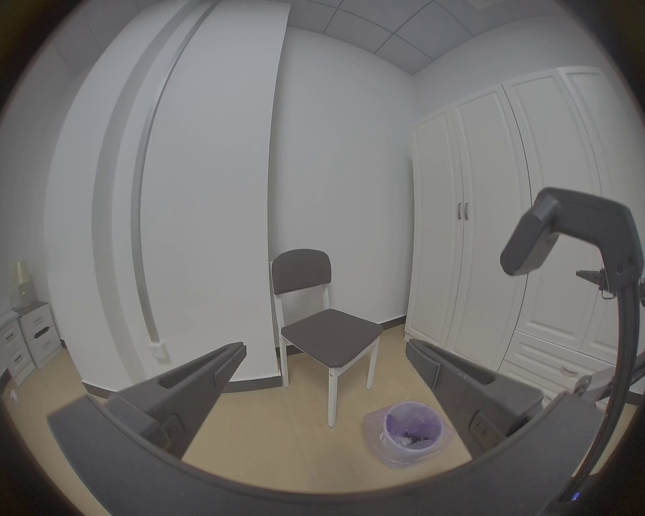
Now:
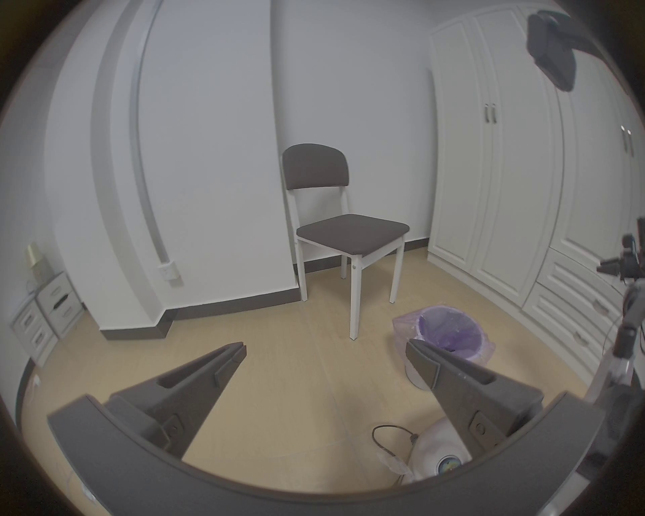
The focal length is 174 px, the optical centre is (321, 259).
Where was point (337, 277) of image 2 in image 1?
[318, 362]
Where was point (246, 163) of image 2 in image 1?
[239, 266]
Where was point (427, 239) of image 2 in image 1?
[404, 318]
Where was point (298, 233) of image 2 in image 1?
[283, 332]
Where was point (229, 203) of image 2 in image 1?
[221, 300]
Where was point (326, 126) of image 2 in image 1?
[313, 223]
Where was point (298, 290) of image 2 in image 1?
[280, 378]
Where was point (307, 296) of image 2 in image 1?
[289, 382]
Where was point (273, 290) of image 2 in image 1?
[256, 377]
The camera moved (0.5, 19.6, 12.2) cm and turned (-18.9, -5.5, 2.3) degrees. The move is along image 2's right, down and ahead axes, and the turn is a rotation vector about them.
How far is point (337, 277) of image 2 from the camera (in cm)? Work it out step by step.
In image 1: (318, 362)
Lens distortion: too large to triangulate
Estimated depth ≈ 117.9 cm
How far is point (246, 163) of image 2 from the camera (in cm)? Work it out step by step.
In image 1: (239, 266)
Lens distortion: too large to triangulate
Estimated depth ≈ 63.5 cm
